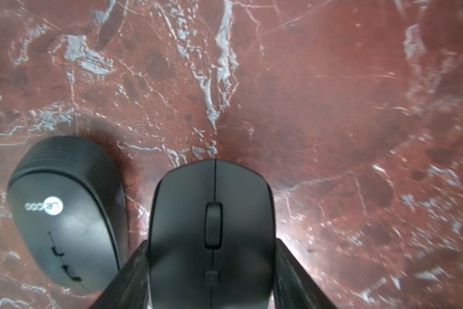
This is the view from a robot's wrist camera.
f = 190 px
- Longest side of the black logo mouse @ [67, 214] — how long? A rough figure will do.
- 10 centimeters.
- depth from camera for the red marble table @ [320, 89]
A rough figure will do.
- 11 centimeters.
